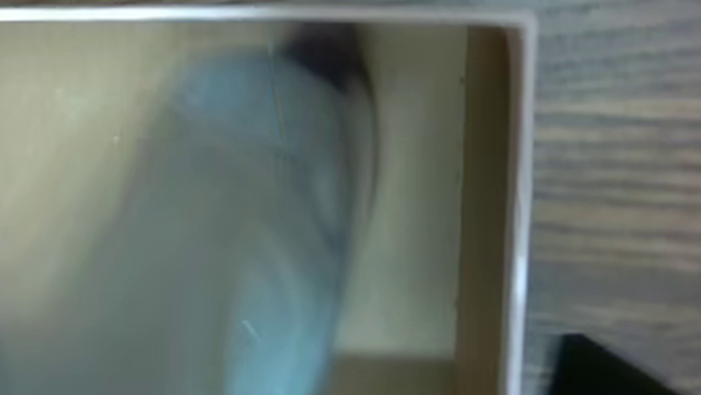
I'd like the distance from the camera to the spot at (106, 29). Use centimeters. Depth: 22.1 centimeters.
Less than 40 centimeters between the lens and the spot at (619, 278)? yes
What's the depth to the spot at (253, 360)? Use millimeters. The spot at (253, 360) sits about 250 millimeters away.
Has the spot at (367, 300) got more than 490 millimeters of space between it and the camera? no
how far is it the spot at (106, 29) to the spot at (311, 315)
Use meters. My estimate is 0.124 meters.
